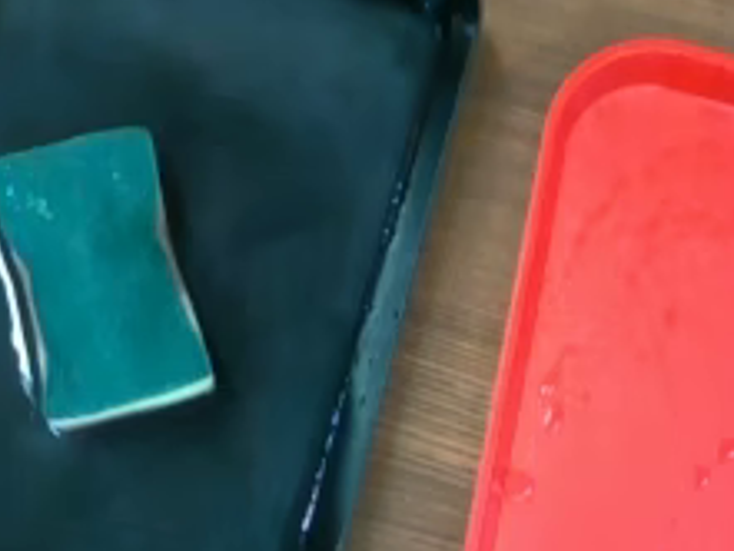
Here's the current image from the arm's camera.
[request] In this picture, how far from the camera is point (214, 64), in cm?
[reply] 39.2
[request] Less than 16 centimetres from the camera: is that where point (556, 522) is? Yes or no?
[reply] No.
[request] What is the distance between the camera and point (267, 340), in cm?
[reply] 37.9
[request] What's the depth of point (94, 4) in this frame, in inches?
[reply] 15.3
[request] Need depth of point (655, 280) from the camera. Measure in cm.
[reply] 40.6
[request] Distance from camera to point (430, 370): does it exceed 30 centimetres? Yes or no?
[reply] Yes.
